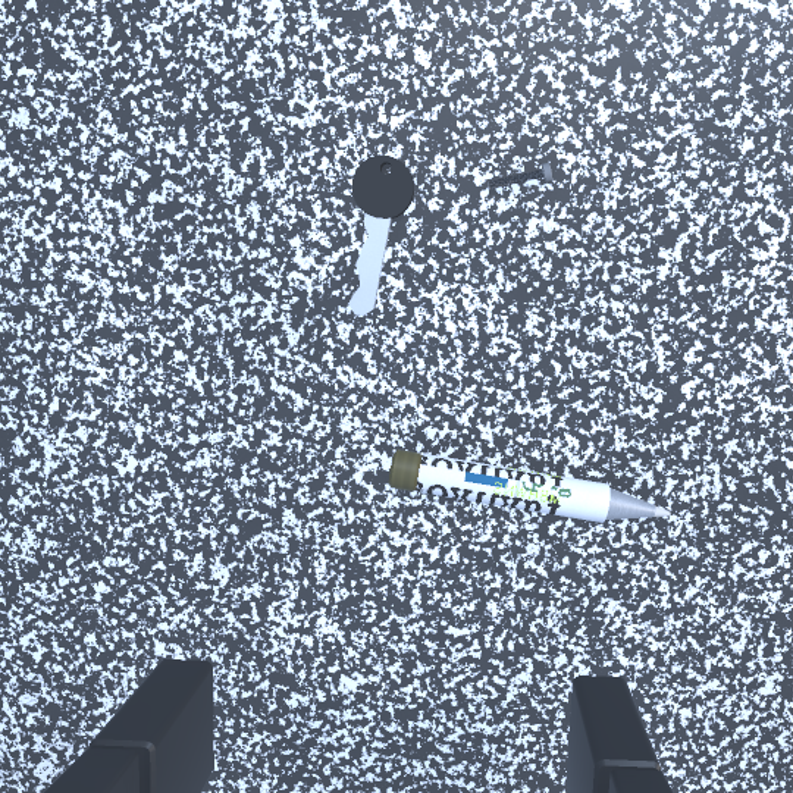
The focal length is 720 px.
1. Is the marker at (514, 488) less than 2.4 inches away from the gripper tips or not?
no
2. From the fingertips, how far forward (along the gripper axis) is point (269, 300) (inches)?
5.7
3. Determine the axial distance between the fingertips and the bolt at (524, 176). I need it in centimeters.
13.9
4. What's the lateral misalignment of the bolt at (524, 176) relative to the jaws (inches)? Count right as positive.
+1.2
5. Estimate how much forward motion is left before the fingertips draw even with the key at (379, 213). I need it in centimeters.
14.0
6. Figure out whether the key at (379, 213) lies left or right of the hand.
left
